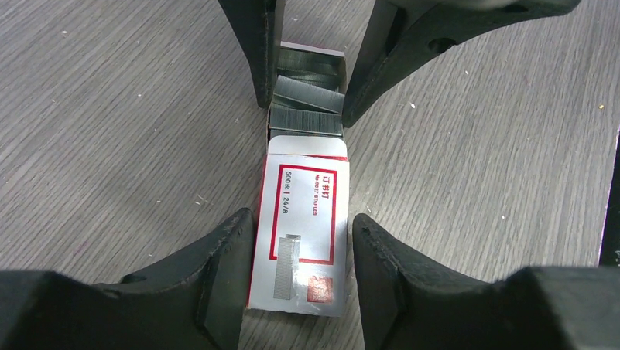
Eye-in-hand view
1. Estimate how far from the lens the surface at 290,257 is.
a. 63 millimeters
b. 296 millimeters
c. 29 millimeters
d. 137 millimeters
d
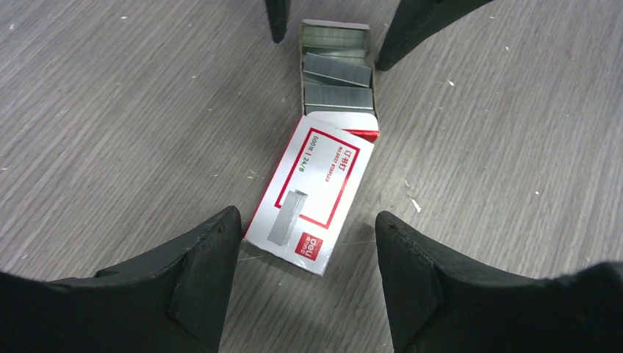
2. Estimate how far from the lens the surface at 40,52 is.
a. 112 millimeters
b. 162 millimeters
b
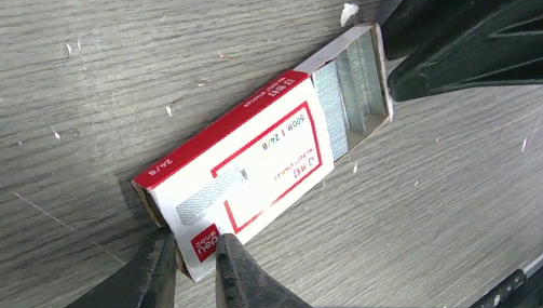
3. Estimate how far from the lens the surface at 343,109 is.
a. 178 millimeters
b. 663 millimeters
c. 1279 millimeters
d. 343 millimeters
a
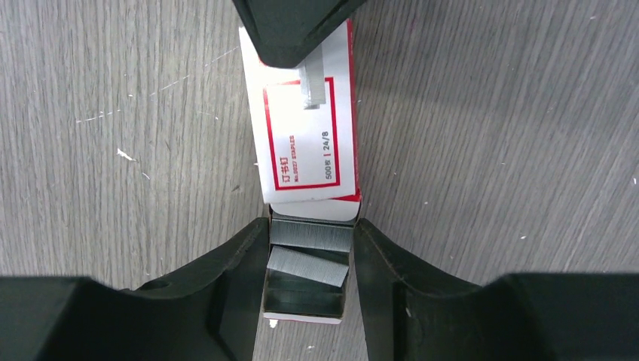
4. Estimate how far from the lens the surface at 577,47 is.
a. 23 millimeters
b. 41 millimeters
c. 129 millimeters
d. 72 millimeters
c
